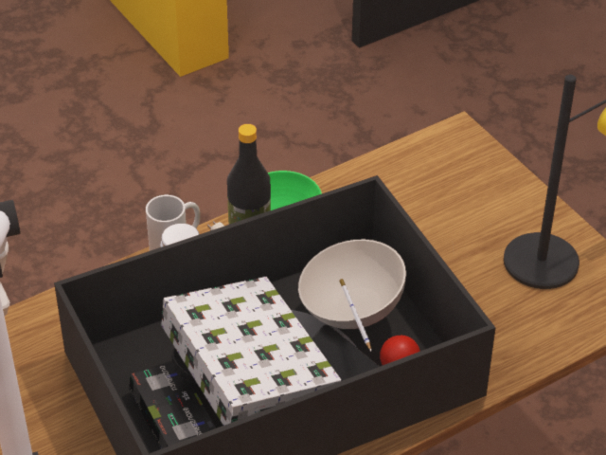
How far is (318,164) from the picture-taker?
3.95 meters

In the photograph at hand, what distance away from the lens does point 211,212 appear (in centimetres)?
381.9

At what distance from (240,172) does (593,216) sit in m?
1.44

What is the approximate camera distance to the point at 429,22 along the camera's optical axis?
4383 millimetres

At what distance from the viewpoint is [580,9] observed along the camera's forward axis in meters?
4.43

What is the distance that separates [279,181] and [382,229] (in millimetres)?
257

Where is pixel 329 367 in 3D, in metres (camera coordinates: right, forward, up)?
(0.043, 2.433, -0.220)

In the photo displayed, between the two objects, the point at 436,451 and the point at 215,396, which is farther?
the point at 436,451

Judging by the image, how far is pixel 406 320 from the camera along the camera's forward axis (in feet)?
8.83

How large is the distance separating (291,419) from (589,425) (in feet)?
3.87

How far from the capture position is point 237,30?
4.35 meters

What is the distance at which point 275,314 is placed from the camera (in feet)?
8.28

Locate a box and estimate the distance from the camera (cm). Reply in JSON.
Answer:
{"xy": [244, 348], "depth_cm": 244.6}

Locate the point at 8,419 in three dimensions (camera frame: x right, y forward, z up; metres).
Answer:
(-0.433, 2.264, -0.281)

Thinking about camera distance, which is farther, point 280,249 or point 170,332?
point 280,249

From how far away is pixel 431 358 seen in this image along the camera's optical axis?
2.43 m

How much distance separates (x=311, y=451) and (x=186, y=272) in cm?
39.9
